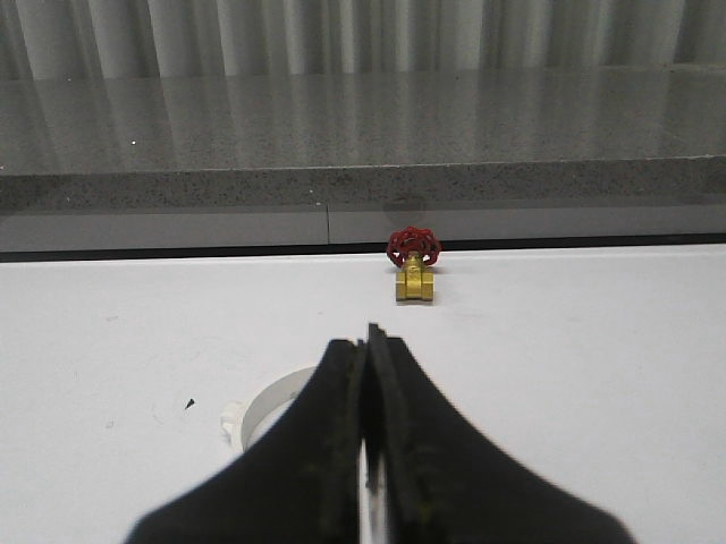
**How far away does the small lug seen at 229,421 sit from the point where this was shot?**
363 mm

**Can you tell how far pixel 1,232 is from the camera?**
597 mm

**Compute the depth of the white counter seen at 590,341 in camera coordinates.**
434 mm

